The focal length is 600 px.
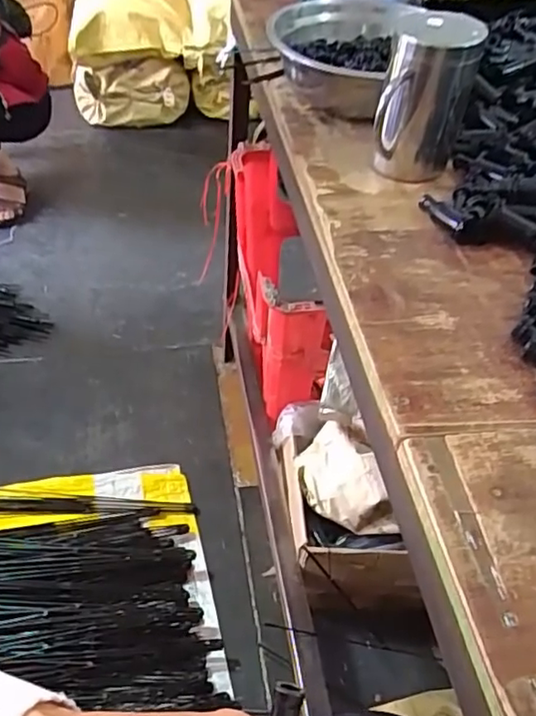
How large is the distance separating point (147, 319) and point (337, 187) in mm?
1006

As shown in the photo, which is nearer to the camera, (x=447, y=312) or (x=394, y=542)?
(x=447, y=312)

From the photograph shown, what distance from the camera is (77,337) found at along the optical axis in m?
1.496

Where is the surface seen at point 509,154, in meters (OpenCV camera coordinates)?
(0.232, -0.188, 0.659)

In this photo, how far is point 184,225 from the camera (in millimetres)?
1824

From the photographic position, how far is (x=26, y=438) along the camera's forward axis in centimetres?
126.1

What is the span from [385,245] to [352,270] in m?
0.049

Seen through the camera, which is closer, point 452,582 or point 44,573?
point 452,582

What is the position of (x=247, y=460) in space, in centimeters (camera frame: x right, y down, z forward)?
(-4.8, 23.3, 133.3)

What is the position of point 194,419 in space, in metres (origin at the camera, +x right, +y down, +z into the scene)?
(-0.171, 0.146, 1.368)

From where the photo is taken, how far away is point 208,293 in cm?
168.3

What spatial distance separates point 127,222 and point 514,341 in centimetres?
154.3

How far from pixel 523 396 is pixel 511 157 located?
0.997 feet

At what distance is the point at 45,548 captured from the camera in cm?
105.3

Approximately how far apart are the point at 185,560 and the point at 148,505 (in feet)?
0.563

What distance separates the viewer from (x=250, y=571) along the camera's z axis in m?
1.100

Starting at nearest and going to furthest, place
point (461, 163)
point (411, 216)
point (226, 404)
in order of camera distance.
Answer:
1. point (411, 216)
2. point (461, 163)
3. point (226, 404)

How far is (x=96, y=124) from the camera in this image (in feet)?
7.326

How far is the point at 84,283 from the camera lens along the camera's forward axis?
1.619 metres

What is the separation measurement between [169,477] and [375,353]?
0.837m

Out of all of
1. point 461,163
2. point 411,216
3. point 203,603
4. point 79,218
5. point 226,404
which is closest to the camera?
point 411,216

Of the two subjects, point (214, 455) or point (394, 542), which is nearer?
point (394, 542)

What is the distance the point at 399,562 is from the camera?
915mm
